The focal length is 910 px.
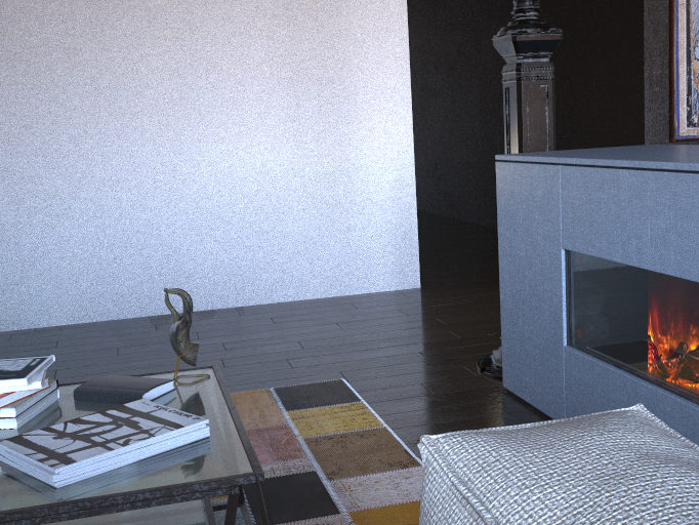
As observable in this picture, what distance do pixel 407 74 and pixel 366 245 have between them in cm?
100

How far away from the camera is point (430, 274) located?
5.82 meters

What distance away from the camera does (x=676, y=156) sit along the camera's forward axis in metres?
2.35

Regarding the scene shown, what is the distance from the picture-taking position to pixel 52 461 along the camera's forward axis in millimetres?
1531

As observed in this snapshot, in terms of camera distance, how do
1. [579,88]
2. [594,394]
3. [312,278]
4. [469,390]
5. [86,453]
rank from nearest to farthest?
[86,453], [594,394], [469,390], [312,278], [579,88]

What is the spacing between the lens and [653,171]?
7.15 feet

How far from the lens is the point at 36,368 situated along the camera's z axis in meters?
1.91

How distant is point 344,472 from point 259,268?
269 cm

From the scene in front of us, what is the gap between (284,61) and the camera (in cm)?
501

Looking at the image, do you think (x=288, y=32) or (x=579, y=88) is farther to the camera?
(x=579, y=88)

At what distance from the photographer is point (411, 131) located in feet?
17.2

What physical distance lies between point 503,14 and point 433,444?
7.04 meters

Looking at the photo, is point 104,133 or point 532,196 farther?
point 104,133

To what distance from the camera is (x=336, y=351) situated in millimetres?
3971

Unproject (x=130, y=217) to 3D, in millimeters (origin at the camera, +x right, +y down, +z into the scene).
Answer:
(-1171, -238, 4927)

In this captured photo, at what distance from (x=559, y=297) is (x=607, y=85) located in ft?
12.0

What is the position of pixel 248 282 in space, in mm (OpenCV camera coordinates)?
(-565, 113, 5124)

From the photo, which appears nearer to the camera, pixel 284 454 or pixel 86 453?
pixel 86 453

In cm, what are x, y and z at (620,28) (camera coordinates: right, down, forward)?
(173, -149, 576)

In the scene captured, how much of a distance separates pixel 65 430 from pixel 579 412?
156 cm

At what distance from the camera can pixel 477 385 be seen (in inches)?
131

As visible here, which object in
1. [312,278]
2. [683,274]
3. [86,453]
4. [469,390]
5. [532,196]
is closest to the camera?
[86,453]

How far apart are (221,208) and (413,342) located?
155 centimetres
